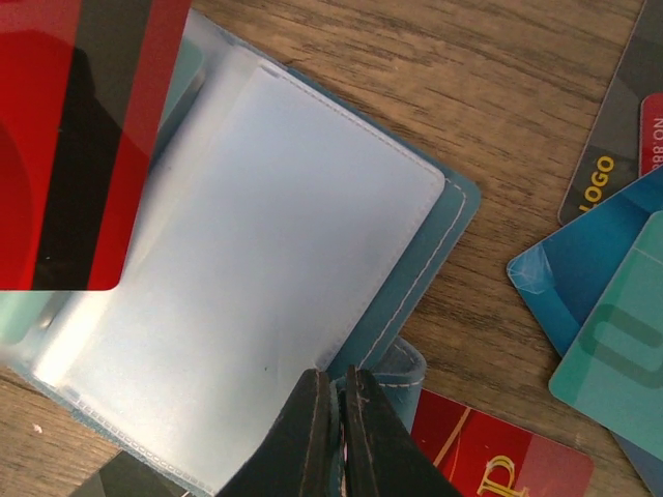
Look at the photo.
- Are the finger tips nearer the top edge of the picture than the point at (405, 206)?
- No.
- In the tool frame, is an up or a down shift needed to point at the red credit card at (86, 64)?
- The gripper should go up.
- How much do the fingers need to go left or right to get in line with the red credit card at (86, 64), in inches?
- Something like 1.8 inches left.
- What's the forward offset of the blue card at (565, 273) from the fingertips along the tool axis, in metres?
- I'd say 0.019 metres.
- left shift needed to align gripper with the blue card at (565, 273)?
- No.
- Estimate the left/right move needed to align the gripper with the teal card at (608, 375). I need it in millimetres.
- 69 millimetres right, approximately.
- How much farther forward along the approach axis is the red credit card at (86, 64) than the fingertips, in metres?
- 0.007 metres along the approach axis.
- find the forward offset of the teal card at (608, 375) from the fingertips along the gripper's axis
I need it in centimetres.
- I'd say 0.7 centimetres.
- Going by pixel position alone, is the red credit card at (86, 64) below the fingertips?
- No.
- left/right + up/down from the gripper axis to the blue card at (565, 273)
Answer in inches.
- It's 2.3 inches right and 0.9 inches up.
